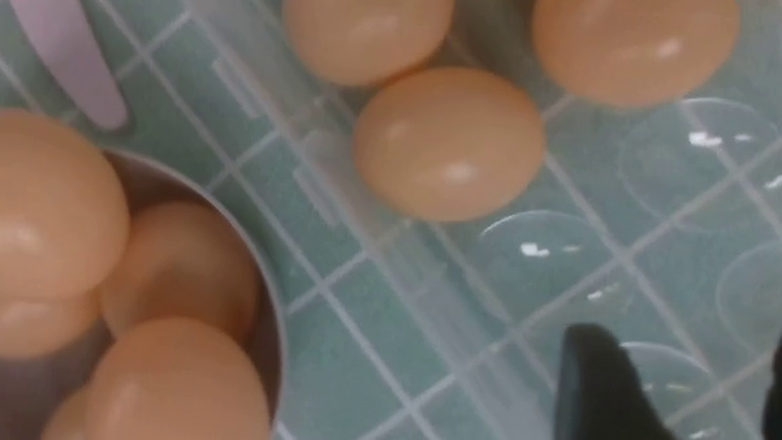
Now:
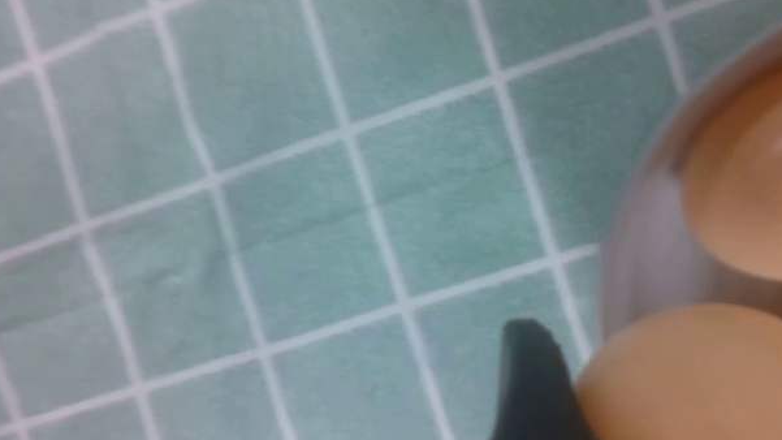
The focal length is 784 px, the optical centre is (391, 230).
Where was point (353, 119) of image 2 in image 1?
out of view
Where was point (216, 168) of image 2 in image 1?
out of view
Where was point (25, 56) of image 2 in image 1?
out of view
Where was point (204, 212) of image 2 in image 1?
out of view
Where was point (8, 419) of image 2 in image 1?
out of view
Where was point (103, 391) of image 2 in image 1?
out of view
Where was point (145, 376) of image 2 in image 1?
out of view
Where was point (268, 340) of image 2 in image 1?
out of view
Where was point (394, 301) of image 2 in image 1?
out of view
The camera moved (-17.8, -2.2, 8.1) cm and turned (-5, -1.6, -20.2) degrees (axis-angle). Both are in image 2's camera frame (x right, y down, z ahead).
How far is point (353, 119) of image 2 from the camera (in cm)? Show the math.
In image 1: out of view, so can't triangulate
Depth by eye ~ 21.2 cm
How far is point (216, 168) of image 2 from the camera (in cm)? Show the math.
In image 1: out of view, so can't triangulate
Depth by eye ~ 22.0 cm
